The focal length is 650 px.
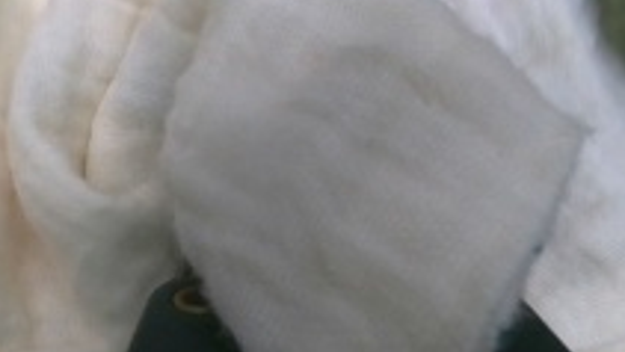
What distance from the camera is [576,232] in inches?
4.28

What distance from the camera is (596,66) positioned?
0.414 feet

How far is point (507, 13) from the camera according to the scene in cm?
10.6

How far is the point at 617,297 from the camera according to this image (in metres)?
0.110

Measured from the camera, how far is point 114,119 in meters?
0.096

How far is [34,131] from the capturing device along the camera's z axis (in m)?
0.094

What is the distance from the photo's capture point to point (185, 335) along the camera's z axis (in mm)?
74

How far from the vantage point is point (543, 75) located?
0.361 feet

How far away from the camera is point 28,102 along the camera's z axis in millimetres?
94
